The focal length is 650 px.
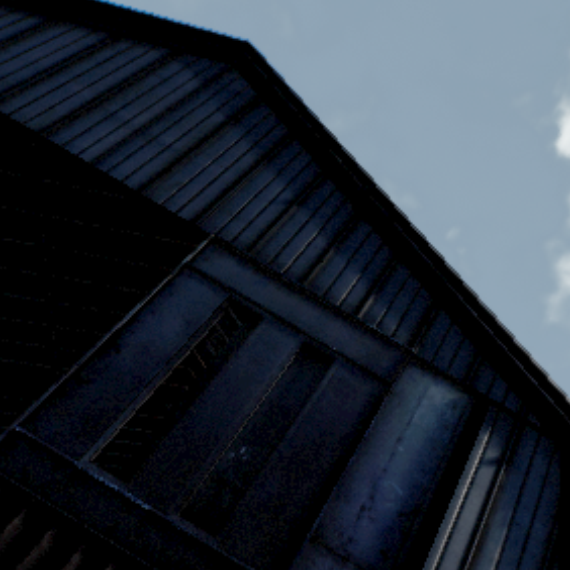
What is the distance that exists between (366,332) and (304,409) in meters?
2.34

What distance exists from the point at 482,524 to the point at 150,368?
6215mm

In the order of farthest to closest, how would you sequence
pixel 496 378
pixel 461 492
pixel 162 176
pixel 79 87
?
pixel 79 87 > pixel 162 176 > pixel 496 378 > pixel 461 492

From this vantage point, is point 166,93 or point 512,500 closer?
point 512,500

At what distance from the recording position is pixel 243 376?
11171 mm

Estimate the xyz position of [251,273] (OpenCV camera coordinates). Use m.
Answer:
(-0.61, -0.12, 12.90)

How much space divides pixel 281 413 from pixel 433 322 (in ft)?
13.8

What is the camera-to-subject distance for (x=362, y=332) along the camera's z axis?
12.5 metres

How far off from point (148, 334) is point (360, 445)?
412 centimetres

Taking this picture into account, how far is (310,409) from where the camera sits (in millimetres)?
11007

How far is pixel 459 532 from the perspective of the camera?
10.1 meters

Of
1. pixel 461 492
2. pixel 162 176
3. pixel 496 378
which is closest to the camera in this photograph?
pixel 461 492

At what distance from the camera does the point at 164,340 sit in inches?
447

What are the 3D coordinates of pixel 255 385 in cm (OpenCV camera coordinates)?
(-48, 179, 1111)

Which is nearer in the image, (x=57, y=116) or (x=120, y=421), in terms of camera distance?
(x=120, y=421)

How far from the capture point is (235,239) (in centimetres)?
1370

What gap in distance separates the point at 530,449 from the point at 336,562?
4.69m

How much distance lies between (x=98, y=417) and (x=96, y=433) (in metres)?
0.29

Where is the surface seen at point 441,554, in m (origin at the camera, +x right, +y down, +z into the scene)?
(2.56, 4.41, 9.79)

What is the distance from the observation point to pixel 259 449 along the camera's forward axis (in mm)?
10418

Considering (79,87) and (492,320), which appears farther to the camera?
(79,87)

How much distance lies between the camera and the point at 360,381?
38.3ft

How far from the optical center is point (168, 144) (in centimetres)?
1525
